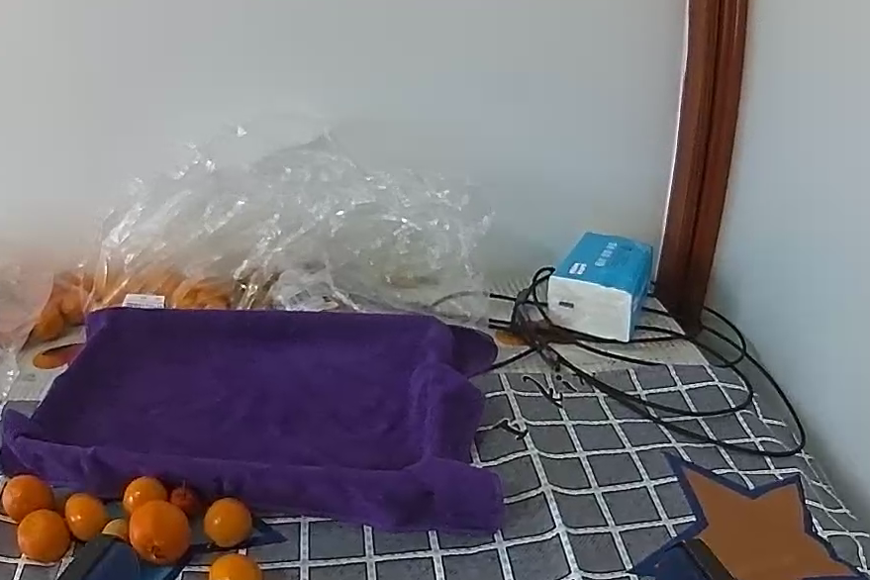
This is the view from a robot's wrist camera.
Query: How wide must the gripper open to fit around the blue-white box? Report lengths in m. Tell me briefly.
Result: The blue-white box is roughly 0.095 m across.
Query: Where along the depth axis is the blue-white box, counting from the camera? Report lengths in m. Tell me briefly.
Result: In this image, the depth of the blue-white box is roughly 0.573 m.
